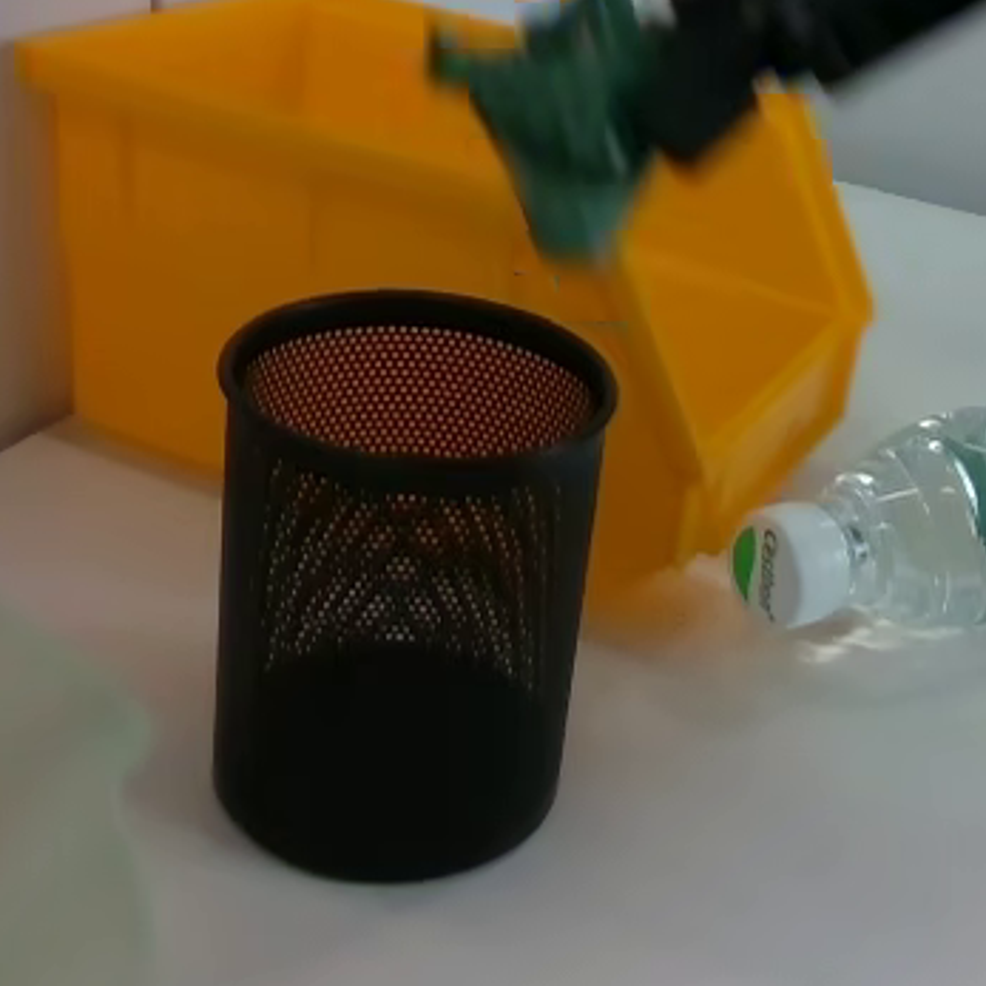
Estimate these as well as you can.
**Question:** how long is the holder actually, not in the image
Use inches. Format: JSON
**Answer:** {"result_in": 5.1}

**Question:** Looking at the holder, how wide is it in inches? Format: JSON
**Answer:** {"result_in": 3.0}

